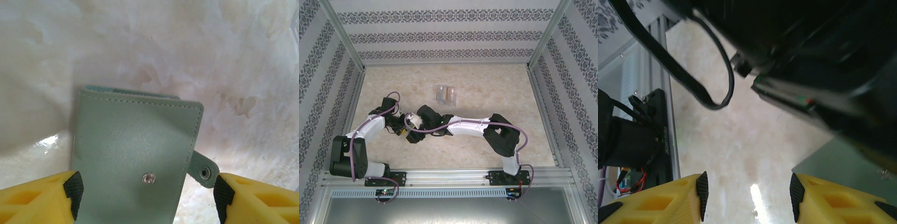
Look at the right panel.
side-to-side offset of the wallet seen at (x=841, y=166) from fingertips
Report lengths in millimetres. 83 right
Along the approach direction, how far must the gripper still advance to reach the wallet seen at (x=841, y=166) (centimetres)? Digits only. 5.7
